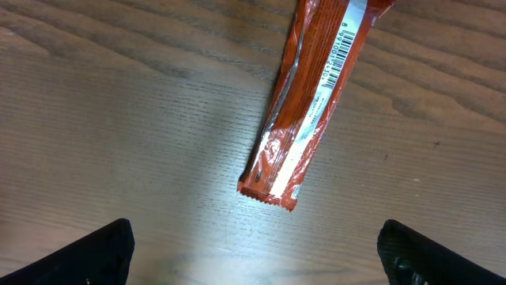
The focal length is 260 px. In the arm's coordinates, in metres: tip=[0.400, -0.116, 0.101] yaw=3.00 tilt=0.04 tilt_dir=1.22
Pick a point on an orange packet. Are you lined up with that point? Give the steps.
Orange packet: at (333, 22)
Where the gripper would land: (254, 118)
Error right in the image ≈ 0.040 m
Error up in the image ≈ 0.068 m
Image right, in the arm's axes = (cos(yaw), sin(yaw)) = (cos(3.00), sin(3.00)) = (-0.990, 0.141)
Image up, in the arm's axes = (-sin(yaw), cos(yaw)) = (-0.141, -0.990)
Move = error right × image right + error up × image up = 0.040 × (-0.990, 0.141) + 0.068 × (-0.141, -0.990) = (-0.049, -0.062) m
New position = tip + move = (0.400, -0.116) + (-0.049, -0.062) = (0.351, -0.178) m
Length of the move = √((-0.049)² + (-0.062)²) = 0.079 m
Lined up (within 0.02 m)? 0.079 ≥ 0.02, so no
